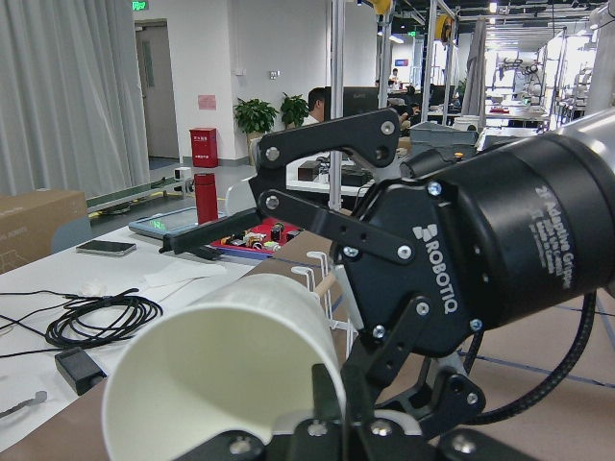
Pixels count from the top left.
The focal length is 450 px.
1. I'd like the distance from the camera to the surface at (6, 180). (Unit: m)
3.380 m
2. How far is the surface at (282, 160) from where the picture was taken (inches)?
6.9 in
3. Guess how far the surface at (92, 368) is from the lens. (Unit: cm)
75.5 cm
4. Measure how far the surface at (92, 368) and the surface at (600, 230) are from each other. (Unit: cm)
79.0 cm
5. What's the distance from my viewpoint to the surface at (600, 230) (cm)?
17.3 cm
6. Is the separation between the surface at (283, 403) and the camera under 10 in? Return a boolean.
true
